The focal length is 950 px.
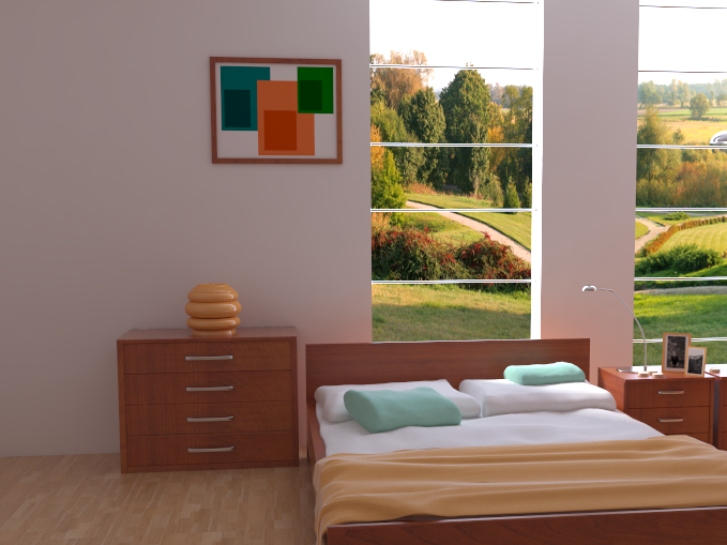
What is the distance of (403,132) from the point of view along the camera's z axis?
22.7 ft

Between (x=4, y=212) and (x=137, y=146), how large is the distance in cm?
71

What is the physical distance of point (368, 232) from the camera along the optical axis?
485 centimetres

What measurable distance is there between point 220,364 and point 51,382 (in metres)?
0.94

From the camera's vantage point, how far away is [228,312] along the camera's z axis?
449cm

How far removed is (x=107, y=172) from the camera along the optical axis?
4.72 metres

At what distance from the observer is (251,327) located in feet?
15.8

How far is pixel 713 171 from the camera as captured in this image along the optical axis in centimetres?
681

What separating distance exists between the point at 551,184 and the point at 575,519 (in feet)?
8.28

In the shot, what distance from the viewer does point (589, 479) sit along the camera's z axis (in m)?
3.01

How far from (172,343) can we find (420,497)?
6.30 ft

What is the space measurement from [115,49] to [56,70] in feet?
0.97

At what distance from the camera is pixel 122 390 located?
4.38 metres

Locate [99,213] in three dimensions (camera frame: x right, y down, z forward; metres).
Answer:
(-1.29, -0.29, 4.73)

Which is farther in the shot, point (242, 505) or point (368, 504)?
point (242, 505)

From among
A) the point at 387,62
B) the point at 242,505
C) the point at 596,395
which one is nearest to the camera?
the point at 242,505

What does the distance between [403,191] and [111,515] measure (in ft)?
12.4

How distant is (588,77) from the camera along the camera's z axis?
4909 millimetres

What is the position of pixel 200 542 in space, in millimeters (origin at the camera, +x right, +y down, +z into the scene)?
(-587, 975, 3429)

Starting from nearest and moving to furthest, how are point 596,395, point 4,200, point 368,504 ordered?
point 368,504
point 596,395
point 4,200

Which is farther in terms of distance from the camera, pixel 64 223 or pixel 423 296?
pixel 423 296

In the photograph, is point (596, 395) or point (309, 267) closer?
point (596, 395)

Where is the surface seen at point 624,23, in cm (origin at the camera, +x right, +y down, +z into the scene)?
(135, -129, 491)
